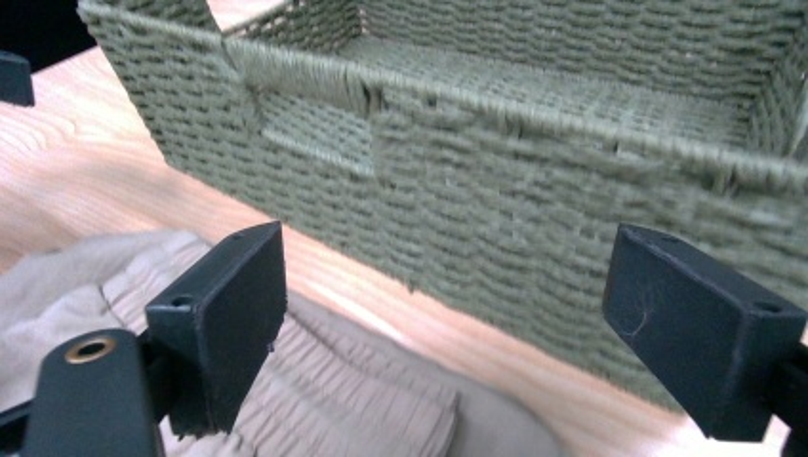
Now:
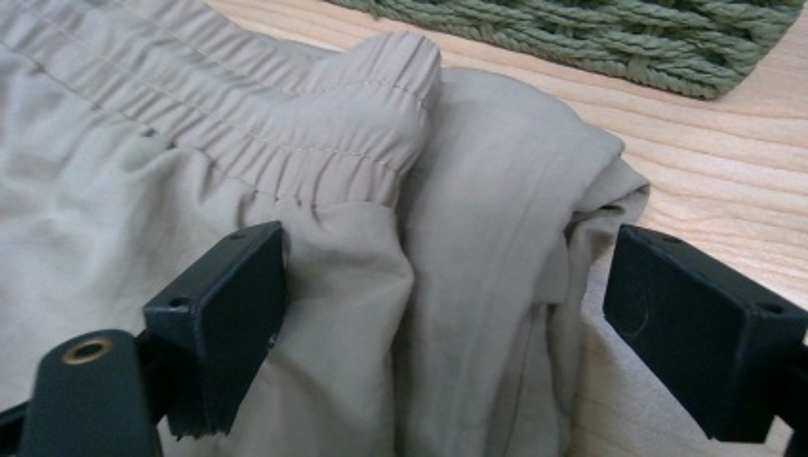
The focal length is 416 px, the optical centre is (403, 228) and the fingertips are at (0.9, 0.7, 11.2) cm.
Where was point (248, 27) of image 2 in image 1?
[310, 288]
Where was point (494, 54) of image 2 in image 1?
[503, 342]
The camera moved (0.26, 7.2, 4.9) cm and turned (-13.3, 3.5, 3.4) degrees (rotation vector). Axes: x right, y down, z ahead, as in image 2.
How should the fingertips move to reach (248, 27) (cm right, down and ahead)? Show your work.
Same point in image 1: (310, 288)
Lens distortion: small
Without the rotation = (310, 288) rotated by (13.3, -3.5, -3.4) degrees = (285, 197)
Shift in y = 197 - 27 = 170 px
Pixels from centre = 197 - 228 = -31 px
Depth = (focal length * move down - pixels from centre * move ahead) / shift = (416 * 7.2 - (-31) * 4.9) / 170 = (2995.2 - (-151.9)) / 170 = 3147.1 / 170 = 18.5 cm
Right of the camera = (x - centre x) * depth / focal length = (248 - 403) * 18.5 / 416 = -6.9 cm
Down from the camera = (y - centre y) * depth / focal length = (27 - 228) * 18.5 / 416 = -8.9 cm
From the fingertips = (right, down, depth) - fingertips = (-6.9, -8.9, 18.5) - (0.9, 0.7, 11.2) = (-7.8, -9.6, 7.3) cm
Would the fingertips close on that exact spot? no
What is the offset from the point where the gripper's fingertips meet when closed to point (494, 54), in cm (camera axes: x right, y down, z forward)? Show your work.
Same point in image 1: (503, 342)
Lens distortion: small
Without the rotation = (503, 342) rotated by (13.3, -3.5, -3.4) degrees = (477, 237)
Shift in y = 237 - 54 = 183 px
Pixels from centre = 237 - 228 = 9 px
Depth = (focal length * move down - pixels from centre * move ahead) / shift = (416 * 7.2 - 9 * 4.9) / 183 = (2995.2 - 44.1) / 183 = 2951.1 / 183 = 16.1 cm
Right of the camera = (x - centre x) * depth / focal length = (494 - 403) * 16.1 / 416 = 3.5 cm
Down from the camera = (y - centre y) * depth / focal length = (54 - 228) * 16.1 / 416 = -6.7 cm
From the fingertips = (right, down, depth) - fingertips = (3.5, -6.7, 16.1) - (0.9, 0.7, 11.2) = (2.6, -7.4, 4.9) cm
Would the fingertips close on that exact spot? no
